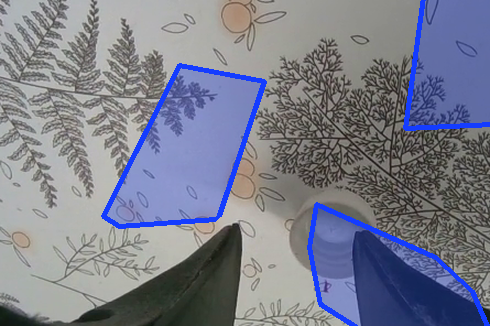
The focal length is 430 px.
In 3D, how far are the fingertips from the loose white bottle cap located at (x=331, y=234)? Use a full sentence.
The distance from the fingertips to the loose white bottle cap located at (x=331, y=234) is 1.8 centimeters.
